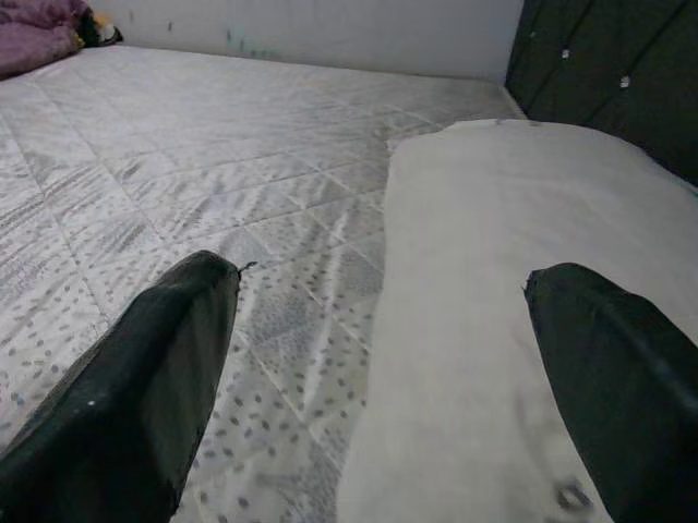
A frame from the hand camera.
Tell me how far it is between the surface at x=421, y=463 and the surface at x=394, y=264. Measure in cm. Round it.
Roughly 22 cm in a straight line.
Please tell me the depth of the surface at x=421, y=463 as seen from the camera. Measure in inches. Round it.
9 in from the camera.
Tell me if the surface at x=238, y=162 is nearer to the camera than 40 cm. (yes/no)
No
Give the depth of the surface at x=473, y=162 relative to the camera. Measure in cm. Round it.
About 48 cm from the camera.
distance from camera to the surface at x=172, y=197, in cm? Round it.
The depth is 66 cm.
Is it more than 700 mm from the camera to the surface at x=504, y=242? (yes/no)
No
